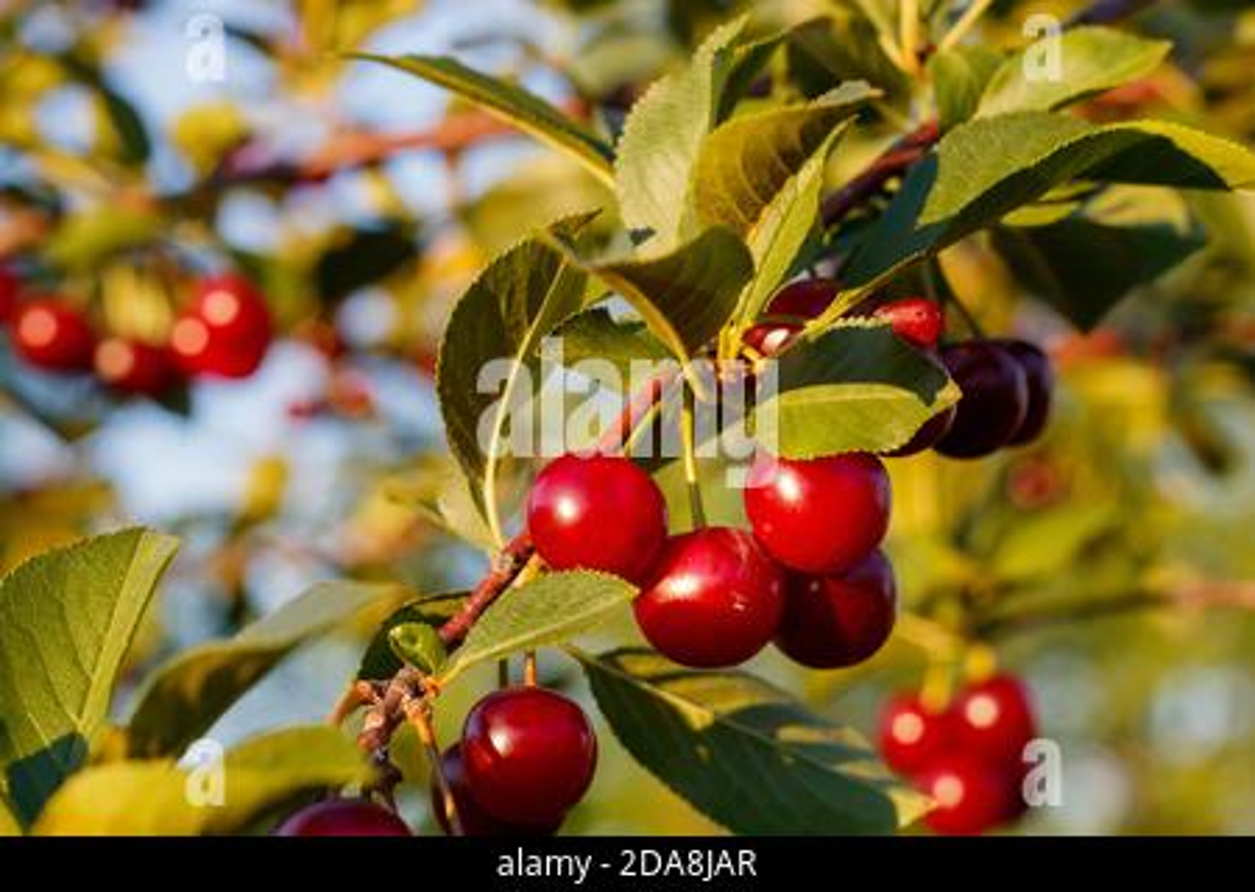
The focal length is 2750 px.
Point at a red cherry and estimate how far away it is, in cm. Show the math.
Pixel: (712, 597)
Edges: (653, 645), (765, 556)
Apparent size = sqrt((765 - 653)^2 + (645 - 556)^2) = 143 px
True size ≈ 2.0 cm
Distance from the camera = focal length * true size / apparent size = 2750 * 2.0 / 143 = 38.5 cm
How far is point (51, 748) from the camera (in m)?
0.36
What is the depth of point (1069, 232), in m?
0.47
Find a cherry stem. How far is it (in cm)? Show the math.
Pixel: (433, 756)
Edges: (414, 698), (458, 834)
Apparent size = sqrt((458 - 414)^2 + (834 - 698)^2) = 143 px
True size ≈ 1.9 cm
Distance from the camera = focal length * true size / apparent size = 2750 * 1.9 / 143 = 36.5 cm
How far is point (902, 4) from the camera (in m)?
0.47
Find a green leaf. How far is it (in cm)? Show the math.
Pixel: (746, 751)
Edges: (578, 656), (907, 823)
Apparent size = sqrt((907 - 578)^2 + (823 - 656)^2) = 369 px
True size ≈ 5.4 cm
Distance from the camera = focal length * true size / apparent size = 2750 * 5.4 / 369 = 40.2 cm
